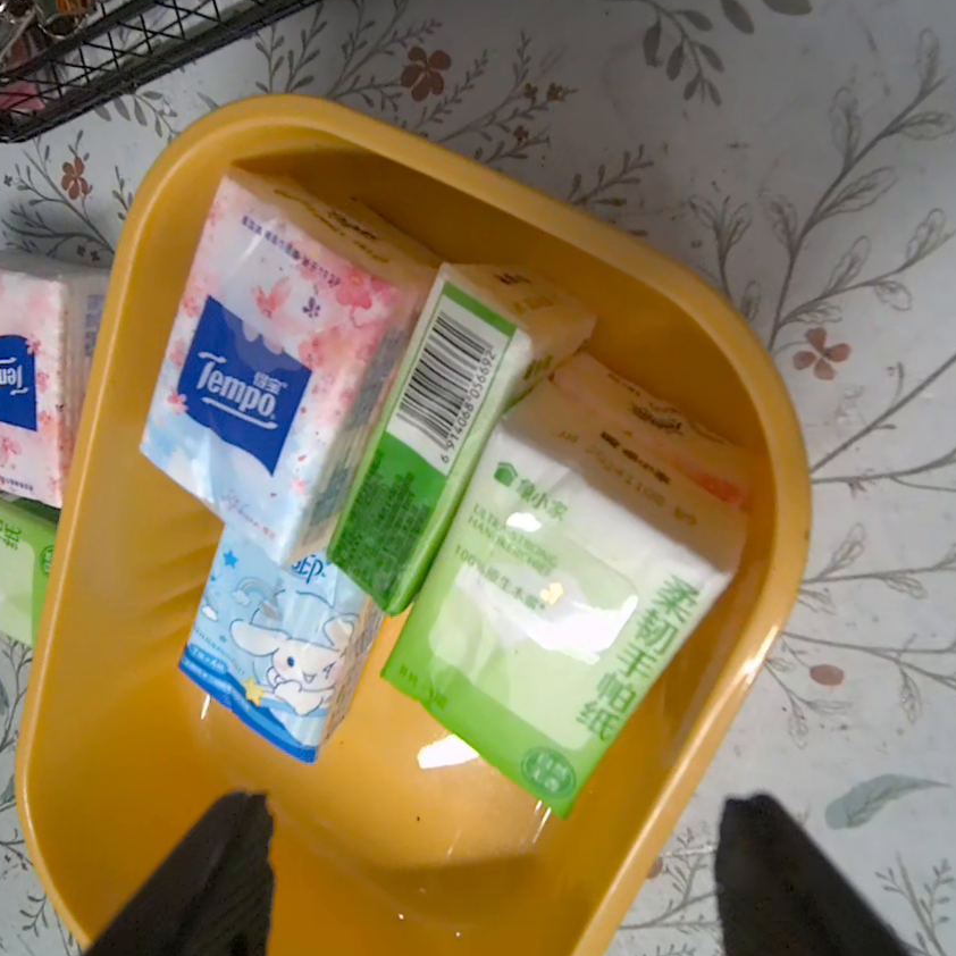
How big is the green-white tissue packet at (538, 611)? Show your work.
Physical size ≈ 7.4 cm
Opposite edges: (454, 733), (646, 457)
Size in the image = √((646 - 454)² + (733 - 457)²) = 336 px
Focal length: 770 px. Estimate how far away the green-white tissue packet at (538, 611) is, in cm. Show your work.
Distance = focal length × physical size / size in the image = 770 × 7.4 / 336 = 17.0 cm
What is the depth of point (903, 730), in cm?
20.4
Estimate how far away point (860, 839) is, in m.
0.213
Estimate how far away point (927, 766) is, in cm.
20.3
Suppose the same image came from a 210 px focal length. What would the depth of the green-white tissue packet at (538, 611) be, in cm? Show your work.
Distance = focal length × physical size / size in the image = 210 × 7.4 / 336 = 4.6 cm
